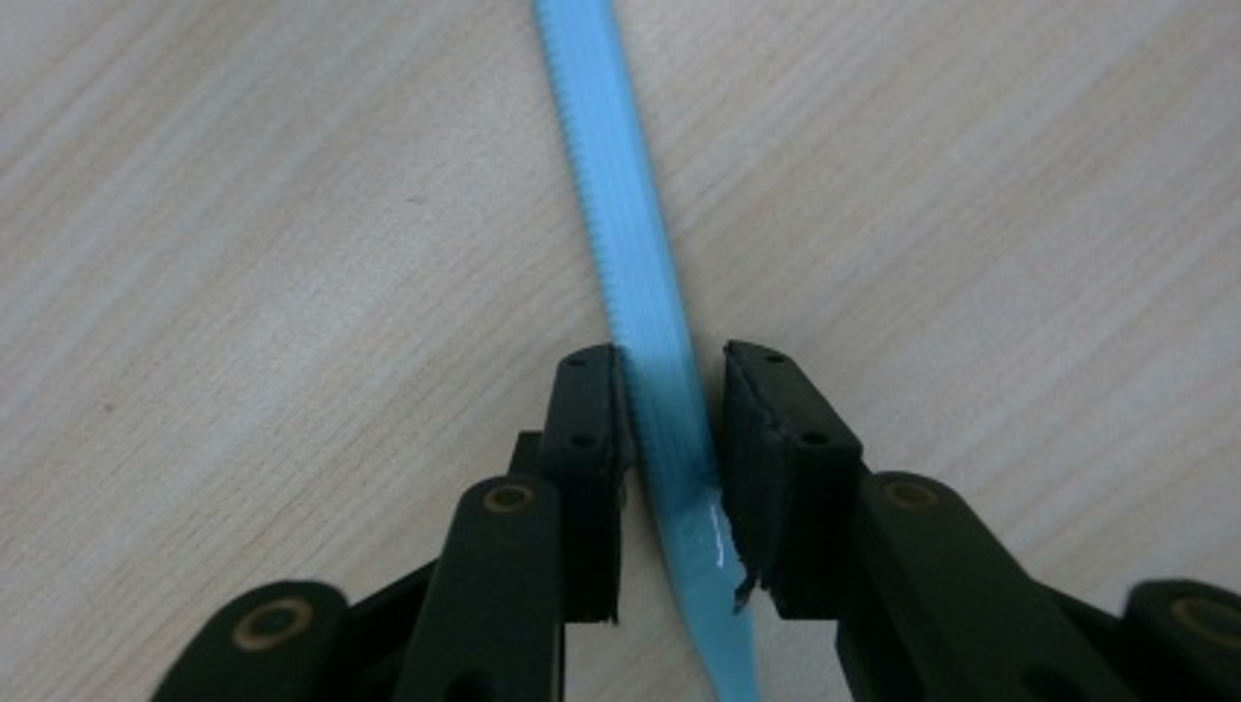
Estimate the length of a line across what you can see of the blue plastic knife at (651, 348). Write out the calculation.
Real size: about 1.1 cm
Endpoints: (625, 355), (690, 340)
Size in pixels = sqrt((690 - 625)^2 + (355 - 340)^2) = 67 px
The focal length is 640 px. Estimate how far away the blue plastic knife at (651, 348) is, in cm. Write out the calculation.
Distance = focal length * real size / size in pixels = 640 * 1.1 / 67 = 10.5 cm
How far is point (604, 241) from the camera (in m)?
0.105
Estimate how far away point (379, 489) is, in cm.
11.3
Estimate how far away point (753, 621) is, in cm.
11.5
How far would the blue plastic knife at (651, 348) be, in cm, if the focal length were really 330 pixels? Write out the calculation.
Distance = focal length * real size / size in pixels = 330 * 1.1 / 67 = 5.4 cm
